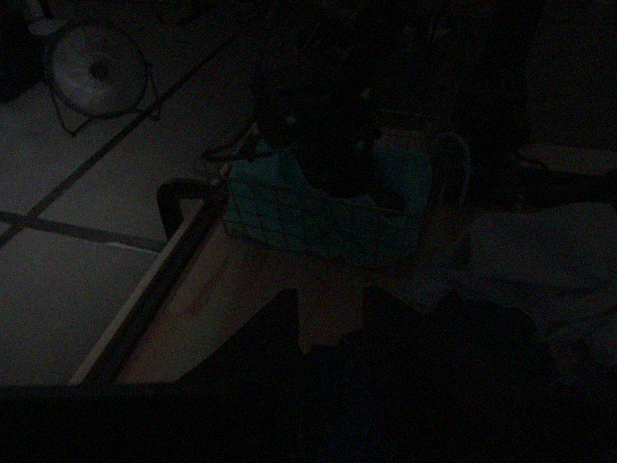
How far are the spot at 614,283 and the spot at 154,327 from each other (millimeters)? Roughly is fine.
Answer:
474 mm.
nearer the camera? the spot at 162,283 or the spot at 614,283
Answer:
The spot at 614,283.
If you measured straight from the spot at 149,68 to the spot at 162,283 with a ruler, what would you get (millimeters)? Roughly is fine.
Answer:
2564 mm.
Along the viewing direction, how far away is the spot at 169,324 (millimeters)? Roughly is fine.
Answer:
464 mm.
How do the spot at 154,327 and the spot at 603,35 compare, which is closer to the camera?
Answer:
The spot at 154,327.
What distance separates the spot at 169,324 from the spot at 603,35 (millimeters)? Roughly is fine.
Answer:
4767 mm.
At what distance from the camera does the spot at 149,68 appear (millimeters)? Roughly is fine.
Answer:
2646 mm.
